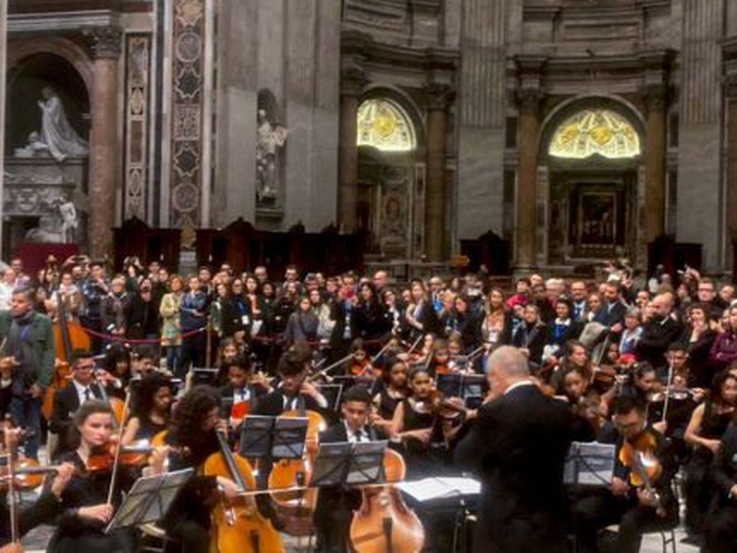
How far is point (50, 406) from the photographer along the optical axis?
12.9 m

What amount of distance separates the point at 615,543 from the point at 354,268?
22965 millimetres

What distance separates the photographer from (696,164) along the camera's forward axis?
34.9 m

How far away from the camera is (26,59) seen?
1202 inches

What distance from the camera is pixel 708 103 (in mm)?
34736

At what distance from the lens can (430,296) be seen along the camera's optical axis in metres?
20.8

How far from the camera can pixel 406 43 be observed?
36.7 metres

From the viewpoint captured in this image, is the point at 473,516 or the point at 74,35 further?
the point at 74,35

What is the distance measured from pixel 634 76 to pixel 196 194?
42.7 ft

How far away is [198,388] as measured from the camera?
8.57 m

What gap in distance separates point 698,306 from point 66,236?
17994mm

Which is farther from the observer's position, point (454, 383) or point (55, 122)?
point (55, 122)

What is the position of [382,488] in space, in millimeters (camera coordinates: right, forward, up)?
(84, 8846, -1297)

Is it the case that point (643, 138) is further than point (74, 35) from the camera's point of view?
Yes

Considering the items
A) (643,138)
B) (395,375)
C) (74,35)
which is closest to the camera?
(395,375)

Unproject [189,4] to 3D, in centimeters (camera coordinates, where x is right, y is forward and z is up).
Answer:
(-358, 2882, 546)

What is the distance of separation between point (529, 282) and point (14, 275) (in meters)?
7.30

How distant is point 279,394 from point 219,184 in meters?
18.2

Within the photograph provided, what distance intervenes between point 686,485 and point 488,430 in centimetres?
340

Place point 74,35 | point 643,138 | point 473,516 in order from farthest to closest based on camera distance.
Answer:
point 643,138
point 74,35
point 473,516

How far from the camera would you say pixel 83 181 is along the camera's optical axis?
30.2m

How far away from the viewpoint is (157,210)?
29.3 m

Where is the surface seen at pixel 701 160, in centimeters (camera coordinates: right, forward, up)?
(805, 3476, 280)
